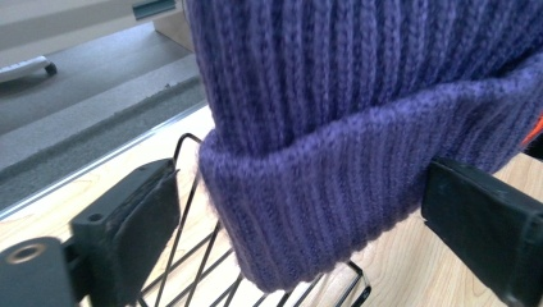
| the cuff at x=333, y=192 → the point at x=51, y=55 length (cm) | 203.2 |
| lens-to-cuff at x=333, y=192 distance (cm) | 8.7 |
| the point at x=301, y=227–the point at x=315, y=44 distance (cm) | 5.6 |
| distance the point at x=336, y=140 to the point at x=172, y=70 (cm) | 163.7 |
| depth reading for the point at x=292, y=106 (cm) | 7.3 |
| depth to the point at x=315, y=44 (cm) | 6.6 |
